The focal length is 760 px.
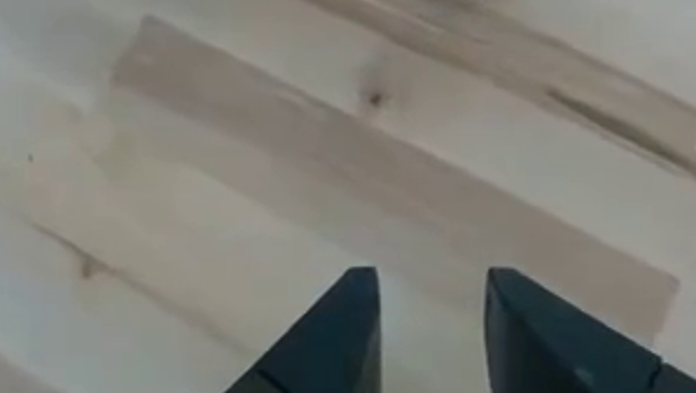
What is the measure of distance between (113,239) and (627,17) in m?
0.205

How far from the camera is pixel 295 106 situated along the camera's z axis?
282 mm

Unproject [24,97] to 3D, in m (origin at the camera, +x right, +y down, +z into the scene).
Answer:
(-0.122, -0.038, 0.292)

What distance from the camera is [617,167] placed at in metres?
0.268

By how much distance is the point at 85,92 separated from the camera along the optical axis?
290mm

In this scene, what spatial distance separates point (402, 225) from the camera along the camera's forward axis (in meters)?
0.272

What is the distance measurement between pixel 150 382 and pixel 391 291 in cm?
9.0

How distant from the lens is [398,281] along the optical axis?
0.269 metres

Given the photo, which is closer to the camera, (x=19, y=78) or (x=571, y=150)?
(x=571, y=150)

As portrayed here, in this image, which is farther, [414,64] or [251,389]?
[414,64]

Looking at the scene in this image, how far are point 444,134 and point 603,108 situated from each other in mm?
58

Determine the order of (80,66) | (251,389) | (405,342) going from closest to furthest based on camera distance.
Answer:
(251,389) → (405,342) → (80,66)

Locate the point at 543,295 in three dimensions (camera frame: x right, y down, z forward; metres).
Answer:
(0.024, 0.012, 0.094)

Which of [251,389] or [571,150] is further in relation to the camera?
[571,150]

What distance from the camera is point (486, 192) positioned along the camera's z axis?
10.67 inches

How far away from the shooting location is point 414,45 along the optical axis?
282 millimetres

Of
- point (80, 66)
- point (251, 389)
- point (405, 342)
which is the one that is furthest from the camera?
point (80, 66)

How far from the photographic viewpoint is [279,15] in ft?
0.945

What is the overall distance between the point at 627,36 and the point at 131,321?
207mm

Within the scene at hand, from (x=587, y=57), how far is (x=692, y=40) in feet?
0.128

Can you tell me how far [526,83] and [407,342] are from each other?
4.04 inches

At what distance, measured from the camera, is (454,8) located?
0.928ft

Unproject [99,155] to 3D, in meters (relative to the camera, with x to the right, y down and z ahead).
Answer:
(-0.092, -0.015, 0.286)
